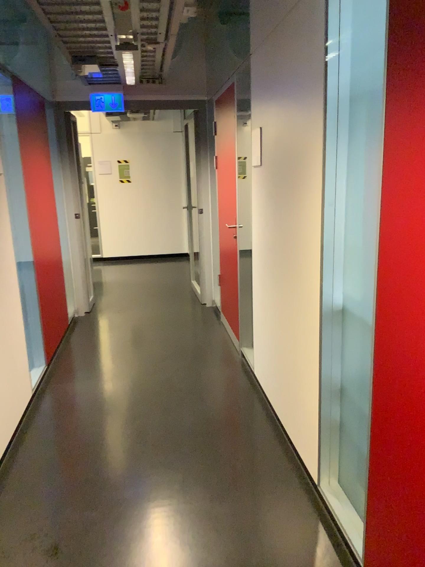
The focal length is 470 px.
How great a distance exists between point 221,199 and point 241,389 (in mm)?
1969

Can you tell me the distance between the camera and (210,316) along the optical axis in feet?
16.0

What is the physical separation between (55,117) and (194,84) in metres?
1.44

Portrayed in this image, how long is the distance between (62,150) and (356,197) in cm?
329

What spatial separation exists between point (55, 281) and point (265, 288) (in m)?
1.80

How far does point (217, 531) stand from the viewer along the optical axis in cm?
196

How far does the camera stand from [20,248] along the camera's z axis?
2.88 metres

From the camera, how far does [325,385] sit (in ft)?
6.57

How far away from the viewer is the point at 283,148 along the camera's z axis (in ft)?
7.60

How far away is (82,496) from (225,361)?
1728 mm

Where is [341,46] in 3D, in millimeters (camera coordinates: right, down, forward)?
(469, -837, 1708)

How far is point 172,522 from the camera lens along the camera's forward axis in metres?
2.02

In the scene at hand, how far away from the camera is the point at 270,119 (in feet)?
8.09

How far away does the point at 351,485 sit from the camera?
207 centimetres

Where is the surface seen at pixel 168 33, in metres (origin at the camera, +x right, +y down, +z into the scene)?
(-0.28, -1.56, 3.01)

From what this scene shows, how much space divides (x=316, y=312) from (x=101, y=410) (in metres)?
1.68

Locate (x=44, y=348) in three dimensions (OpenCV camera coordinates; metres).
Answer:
(-1.24, 0.52, 3.50)

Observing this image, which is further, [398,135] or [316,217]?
[316,217]

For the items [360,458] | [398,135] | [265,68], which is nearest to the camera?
[398,135]

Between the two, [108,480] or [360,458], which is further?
[108,480]

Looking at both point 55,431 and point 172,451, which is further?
point 55,431

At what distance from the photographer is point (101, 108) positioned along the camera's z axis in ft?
15.1

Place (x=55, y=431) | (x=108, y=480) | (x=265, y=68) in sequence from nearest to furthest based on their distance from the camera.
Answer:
(x=108, y=480)
(x=265, y=68)
(x=55, y=431)
